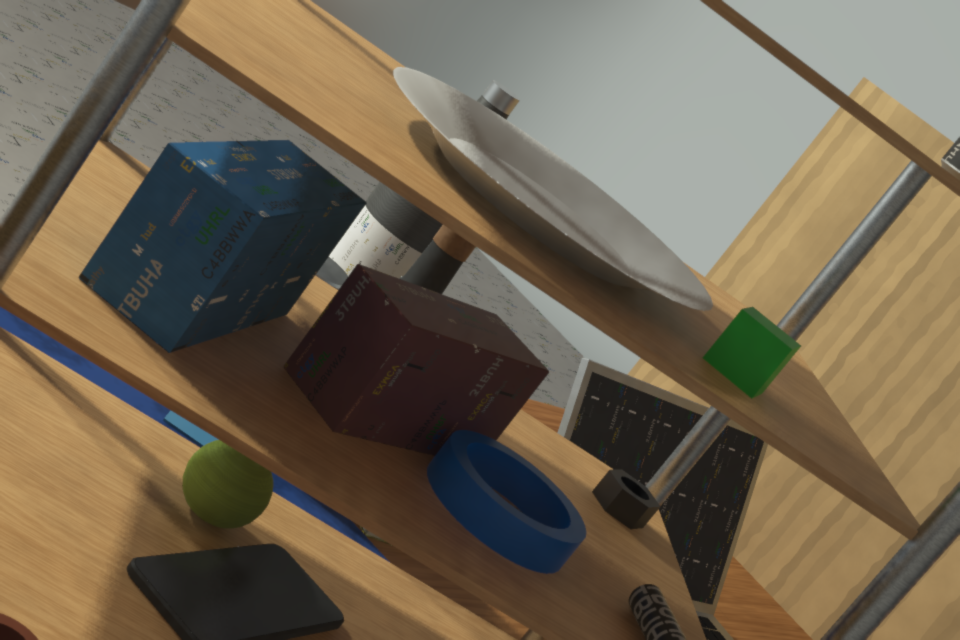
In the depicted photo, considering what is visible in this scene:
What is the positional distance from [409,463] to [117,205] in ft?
0.800

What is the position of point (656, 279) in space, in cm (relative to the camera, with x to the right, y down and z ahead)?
(10.3, -2.4, 91.0)

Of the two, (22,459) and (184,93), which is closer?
(22,459)

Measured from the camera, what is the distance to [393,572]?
116.1 centimetres

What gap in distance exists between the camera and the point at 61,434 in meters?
1.018

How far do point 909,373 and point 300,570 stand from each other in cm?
89.2

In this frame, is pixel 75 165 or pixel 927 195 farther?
pixel 927 195

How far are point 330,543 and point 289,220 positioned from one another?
0.366m

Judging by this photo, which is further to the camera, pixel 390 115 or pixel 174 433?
pixel 174 433

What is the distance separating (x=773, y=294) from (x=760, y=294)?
0.055 feet

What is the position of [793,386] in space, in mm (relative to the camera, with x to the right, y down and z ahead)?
(193, 41, 960)

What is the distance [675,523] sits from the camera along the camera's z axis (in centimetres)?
145.5

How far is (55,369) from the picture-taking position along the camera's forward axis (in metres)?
1.090

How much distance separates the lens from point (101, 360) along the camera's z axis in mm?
767

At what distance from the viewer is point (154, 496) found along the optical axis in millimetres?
1028

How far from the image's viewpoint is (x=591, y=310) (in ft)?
2.538

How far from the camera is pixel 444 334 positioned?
0.877m
